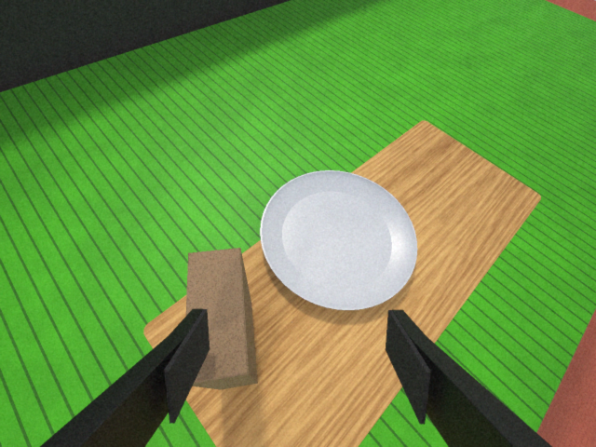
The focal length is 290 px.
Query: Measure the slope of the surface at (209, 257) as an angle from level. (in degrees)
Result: 0
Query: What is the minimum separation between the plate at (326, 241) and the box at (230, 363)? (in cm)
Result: 3.4
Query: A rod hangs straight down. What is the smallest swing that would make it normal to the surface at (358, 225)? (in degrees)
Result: 0
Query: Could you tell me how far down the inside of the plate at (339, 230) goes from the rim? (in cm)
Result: 1.2
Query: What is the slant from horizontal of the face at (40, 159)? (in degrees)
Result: 0
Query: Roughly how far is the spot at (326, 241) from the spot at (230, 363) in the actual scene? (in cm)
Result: 20.2
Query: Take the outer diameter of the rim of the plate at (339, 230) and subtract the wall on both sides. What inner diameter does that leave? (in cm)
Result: 17.6
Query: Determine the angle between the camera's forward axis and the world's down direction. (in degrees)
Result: 31
